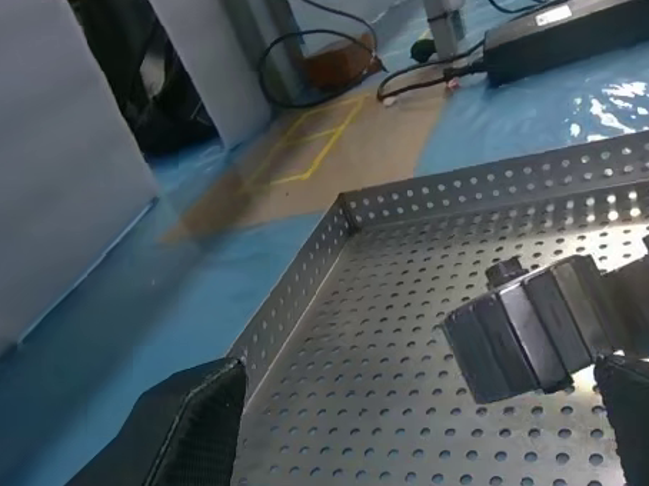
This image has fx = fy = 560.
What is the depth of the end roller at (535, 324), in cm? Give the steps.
Physical size ≈ 4.1 cm
Endpoints: (453, 349), (609, 302)
Size in the image = √((609 - 453)² + (349 - 302)²) = 163 px
Depth = focal length × physical size / size in the image = 560 × 4.1 / 163 = 14.1 cm
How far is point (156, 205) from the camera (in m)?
0.878
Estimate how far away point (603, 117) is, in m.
0.531
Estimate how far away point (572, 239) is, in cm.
39.1
